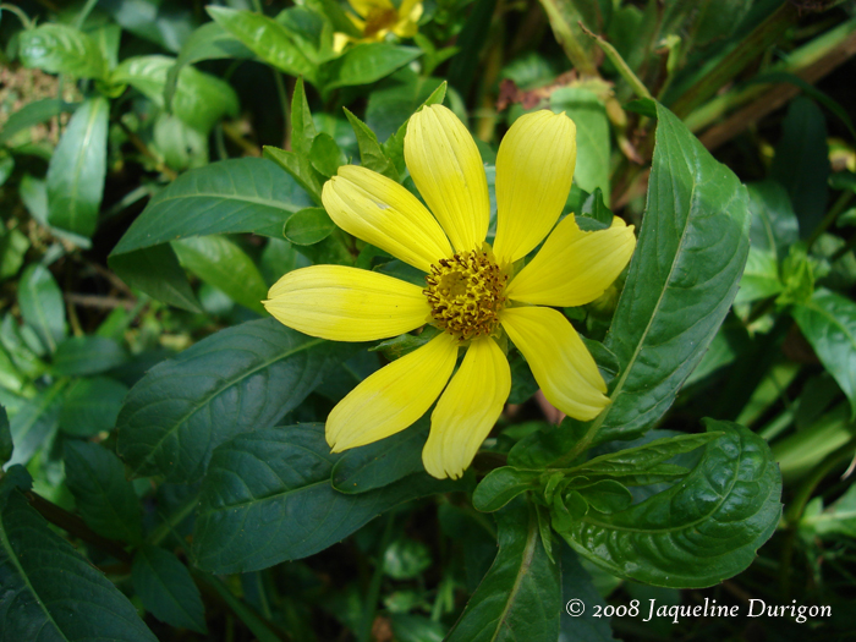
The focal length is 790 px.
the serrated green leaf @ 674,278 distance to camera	10.6 cm
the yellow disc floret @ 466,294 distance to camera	10.9 cm
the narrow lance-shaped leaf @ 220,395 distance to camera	11.7 cm
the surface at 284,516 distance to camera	11.0 cm
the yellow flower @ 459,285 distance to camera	11.2 cm
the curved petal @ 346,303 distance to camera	10.7 cm
